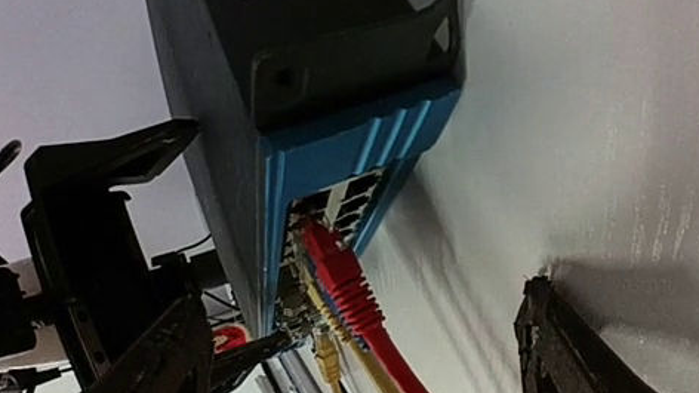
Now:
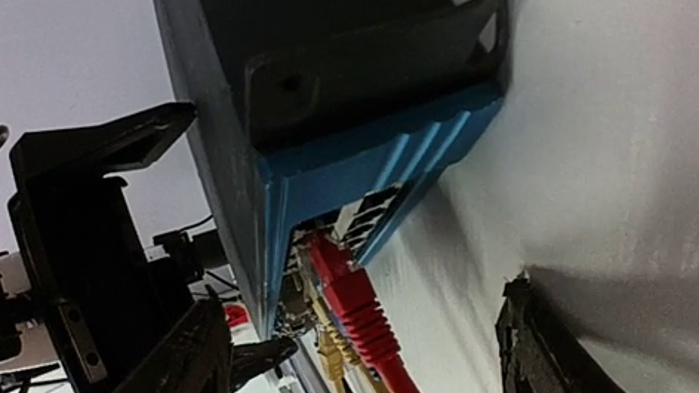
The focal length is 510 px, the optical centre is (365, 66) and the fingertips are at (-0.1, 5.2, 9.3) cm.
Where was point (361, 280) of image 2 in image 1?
[349, 258]
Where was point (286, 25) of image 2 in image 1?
[280, 35]
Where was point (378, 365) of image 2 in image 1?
[365, 334]
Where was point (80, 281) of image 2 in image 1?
[89, 283]
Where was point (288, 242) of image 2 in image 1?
[285, 224]
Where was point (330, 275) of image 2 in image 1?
[322, 253]
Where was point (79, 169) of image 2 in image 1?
[88, 180]
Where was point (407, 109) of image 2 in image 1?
[380, 98]
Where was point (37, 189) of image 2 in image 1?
[51, 197]
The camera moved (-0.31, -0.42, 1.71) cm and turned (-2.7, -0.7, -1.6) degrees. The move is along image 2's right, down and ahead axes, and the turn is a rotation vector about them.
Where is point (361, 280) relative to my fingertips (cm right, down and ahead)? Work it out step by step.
In image 1: (349, 258)
Lens distortion: small
Corrected for the turn = (349, 258) rotated by (2.7, 0.7, 1.6) degrees = (351, 231)
Parallax in y = 231 - 280 = -49 px
Pixels from centre = 231 - 66 = 165 px
Depth = (focal length * move down - pixels from centre * move ahead) / parallax = (510 * (-0.42) - 165 * 1.71) / (-49) = (-214.2 - 282.15) / (-49) = -496.35 / (-49) = 10.1 cm
Right of the camera ≈ -0.1 cm
Down from the camera ≈ 4.5 cm
Offset = (right, down, depth) - fingertips = (-0.1, 4.5, 10.1) - (-0.1, 5.2, 9.3) = (0.0, -0.7, 0.8) cm
Between the fingers? maybe
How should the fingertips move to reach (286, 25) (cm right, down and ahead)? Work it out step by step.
In image 1: (280, 35)
Lens distortion: small
Corrected for the turn = (280, 35) rotated by (2.7, 0.7, 1.6) degrees = (287, 9)
Parallax in y = 9 - 25 = -16 px
Pixels from centre = 9 - 66 = -57 px
Depth = (focal length * move down - pixels from centre * move ahead) / parallax = (510 * (-0.42) - (-57) * 1.71) / (-16) = (-214.2 - (-97.47)) / (-16) = -116.73 / (-16) = 7.3 cm
Right of the camera = (x - centre x) * depth / focal length = (286 - 365) * 7.3 / 510 = -1.1 cm
Down from the camera = (y - centre y) * depth / focal length = (25 - 66) * 7.3 / 510 = -0.6 cm
Offset = (right, down, depth) - fingertips = (-1.1, -0.6, 7.3) - (-0.1, 5.2, 9.3) = (-1.0, -5.8, -2.0) cm
Between the fingers? no
